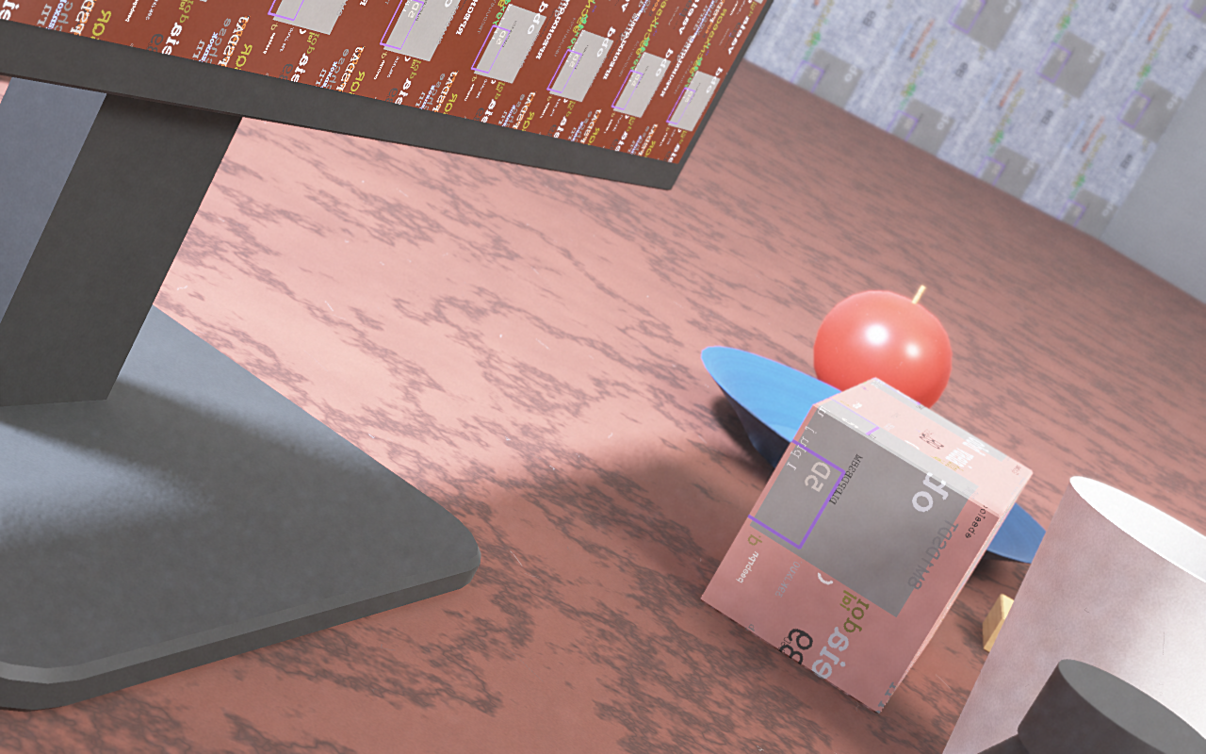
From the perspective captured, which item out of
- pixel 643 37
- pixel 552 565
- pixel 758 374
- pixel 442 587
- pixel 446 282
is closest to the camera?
pixel 442 587

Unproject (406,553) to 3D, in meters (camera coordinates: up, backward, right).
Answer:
(-0.046, -0.502, -0.052)

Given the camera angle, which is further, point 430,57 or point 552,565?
point 552,565

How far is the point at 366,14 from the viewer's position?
18.87 inches

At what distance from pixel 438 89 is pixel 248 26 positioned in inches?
3.92

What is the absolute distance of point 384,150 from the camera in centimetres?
107.3

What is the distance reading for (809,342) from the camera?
1202mm

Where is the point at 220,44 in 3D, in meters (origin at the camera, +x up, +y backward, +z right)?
(0.076, -0.434, -0.087)

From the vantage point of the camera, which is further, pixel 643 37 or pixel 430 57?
pixel 643 37

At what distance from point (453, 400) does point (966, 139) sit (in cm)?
424.3

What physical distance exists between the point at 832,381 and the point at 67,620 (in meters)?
0.692

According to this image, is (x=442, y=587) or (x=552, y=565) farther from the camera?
(x=552, y=565)

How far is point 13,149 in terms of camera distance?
0.436 m

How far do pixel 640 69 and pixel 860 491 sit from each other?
161mm

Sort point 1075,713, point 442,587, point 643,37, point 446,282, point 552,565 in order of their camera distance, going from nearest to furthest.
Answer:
1. point 1075,713
2. point 442,587
3. point 552,565
4. point 643,37
5. point 446,282

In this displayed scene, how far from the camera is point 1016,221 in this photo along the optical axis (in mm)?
3840

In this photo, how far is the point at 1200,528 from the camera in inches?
51.69

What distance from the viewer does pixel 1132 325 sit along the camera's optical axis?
277.6cm

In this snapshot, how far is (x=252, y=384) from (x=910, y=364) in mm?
522

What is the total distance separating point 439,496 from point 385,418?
53 mm

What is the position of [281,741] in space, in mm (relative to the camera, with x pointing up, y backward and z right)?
(-76, -399, -67)

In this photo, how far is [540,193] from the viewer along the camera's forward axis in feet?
3.954

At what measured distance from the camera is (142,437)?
484mm
